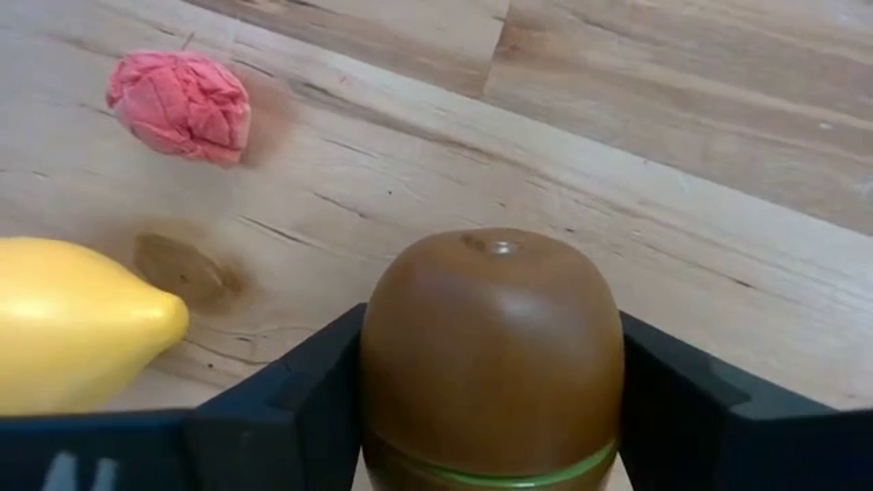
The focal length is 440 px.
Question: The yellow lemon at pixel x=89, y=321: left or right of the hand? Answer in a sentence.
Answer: Measured against the claw, the yellow lemon at pixel x=89, y=321 lies left.

